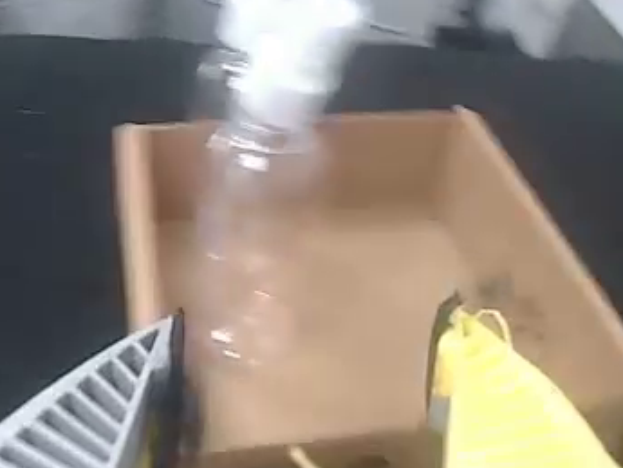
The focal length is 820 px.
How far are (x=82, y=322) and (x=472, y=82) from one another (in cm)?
28.9

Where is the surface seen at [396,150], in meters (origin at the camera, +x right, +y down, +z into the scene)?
(0.039, -0.038, 0.373)

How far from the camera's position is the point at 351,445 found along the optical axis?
9.96 inches

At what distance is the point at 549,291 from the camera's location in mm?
318

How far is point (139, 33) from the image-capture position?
67.5 centimetres

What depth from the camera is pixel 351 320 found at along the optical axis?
34.6cm

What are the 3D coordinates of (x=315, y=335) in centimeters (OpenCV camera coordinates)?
(0.1, 4.1, 33.7)

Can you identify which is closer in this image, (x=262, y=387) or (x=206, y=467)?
(x=206, y=467)

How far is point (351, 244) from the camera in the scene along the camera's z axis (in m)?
0.380

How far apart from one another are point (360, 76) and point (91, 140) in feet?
0.563

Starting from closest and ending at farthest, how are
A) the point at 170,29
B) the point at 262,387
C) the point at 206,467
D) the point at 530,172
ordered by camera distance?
1. the point at 206,467
2. the point at 262,387
3. the point at 530,172
4. the point at 170,29

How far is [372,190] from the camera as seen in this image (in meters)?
0.383

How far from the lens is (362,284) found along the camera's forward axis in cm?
36.2

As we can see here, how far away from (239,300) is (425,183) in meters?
0.108

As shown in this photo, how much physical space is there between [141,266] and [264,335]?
0.227 feet

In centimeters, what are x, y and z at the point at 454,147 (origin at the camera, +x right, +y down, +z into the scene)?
(6.5, -4.0, 37.8)

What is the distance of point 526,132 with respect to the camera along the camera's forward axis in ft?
1.534

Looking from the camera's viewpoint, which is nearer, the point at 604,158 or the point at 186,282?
the point at 186,282

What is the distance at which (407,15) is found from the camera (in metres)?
0.744

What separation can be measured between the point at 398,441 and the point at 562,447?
0.544ft

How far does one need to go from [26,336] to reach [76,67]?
215mm

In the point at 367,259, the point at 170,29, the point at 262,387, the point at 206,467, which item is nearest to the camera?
the point at 206,467

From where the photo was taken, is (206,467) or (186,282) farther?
(186,282)
